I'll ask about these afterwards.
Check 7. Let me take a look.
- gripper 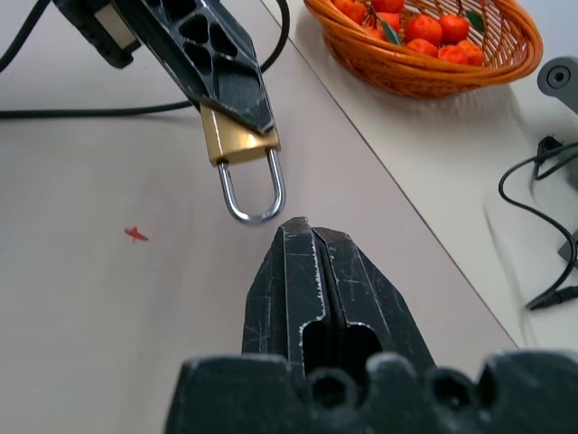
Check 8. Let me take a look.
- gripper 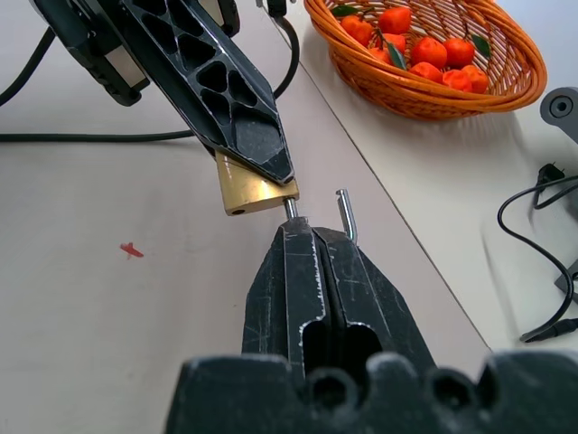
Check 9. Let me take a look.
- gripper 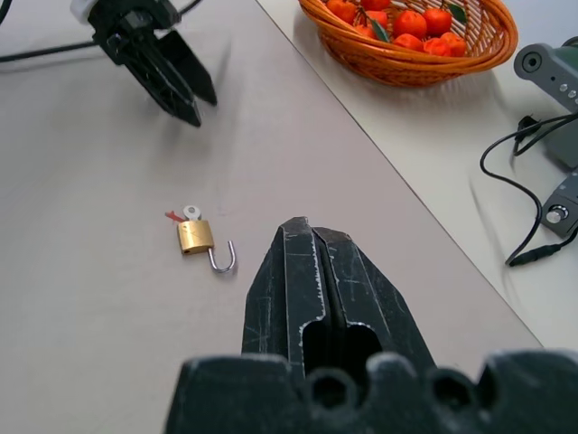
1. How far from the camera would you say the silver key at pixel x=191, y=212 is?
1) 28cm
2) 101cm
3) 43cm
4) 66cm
1
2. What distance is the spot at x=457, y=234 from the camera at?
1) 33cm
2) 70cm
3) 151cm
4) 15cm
1
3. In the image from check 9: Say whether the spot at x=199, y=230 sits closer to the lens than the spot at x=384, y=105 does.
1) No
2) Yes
2
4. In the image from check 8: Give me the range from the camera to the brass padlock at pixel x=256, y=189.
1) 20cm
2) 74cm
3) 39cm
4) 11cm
4
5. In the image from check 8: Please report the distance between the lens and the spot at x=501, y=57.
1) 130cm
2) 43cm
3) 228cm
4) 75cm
2
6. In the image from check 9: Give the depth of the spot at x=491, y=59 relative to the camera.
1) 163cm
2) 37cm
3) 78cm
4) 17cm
2
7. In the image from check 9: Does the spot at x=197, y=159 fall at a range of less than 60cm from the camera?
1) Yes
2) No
1
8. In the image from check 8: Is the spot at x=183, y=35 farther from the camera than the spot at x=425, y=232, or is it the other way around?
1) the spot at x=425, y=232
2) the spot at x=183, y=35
1
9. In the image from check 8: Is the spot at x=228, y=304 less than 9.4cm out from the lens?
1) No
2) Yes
1
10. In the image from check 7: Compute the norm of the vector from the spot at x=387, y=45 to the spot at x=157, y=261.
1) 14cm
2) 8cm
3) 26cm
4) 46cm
3
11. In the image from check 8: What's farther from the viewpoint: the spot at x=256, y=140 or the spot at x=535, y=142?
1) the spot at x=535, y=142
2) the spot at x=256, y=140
1
